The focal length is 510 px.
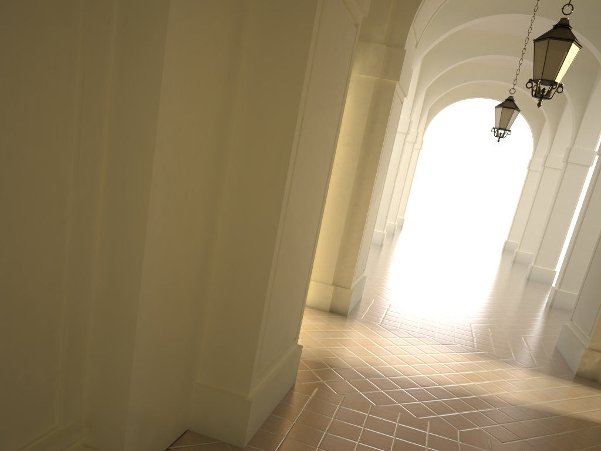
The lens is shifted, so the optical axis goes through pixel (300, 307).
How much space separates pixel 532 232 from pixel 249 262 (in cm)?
1798

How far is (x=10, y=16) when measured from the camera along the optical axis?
2119 millimetres

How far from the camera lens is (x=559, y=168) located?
18.4 m

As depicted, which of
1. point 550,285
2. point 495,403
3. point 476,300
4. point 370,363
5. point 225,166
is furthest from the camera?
point 550,285

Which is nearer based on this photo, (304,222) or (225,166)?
(225,166)

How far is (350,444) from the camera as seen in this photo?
451 cm

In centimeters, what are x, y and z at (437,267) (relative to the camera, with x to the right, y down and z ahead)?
(394, -115, 1479)

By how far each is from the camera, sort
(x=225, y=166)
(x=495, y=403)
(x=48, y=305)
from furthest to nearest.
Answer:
(x=495, y=403) → (x=225, y=166) → (x=48, y=305)

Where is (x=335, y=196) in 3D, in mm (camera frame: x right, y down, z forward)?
(539, -1714, 7932)

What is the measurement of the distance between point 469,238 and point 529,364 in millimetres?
18947

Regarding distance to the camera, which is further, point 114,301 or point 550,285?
point 550,285

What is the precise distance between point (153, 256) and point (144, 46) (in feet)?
3.66

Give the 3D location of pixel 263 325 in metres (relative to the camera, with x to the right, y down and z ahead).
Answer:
(-0.29, 0.14, 3.98)

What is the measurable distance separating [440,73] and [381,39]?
9.37m

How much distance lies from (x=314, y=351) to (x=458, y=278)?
839cm

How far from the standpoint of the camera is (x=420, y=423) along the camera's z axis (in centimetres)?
516

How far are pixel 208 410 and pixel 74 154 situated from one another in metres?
2.25

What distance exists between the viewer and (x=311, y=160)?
411cm

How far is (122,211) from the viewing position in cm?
289

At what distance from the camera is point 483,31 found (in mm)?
14621

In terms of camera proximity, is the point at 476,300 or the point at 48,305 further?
the point at 476,300

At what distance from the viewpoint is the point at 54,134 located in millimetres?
2505

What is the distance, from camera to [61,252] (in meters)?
2.77
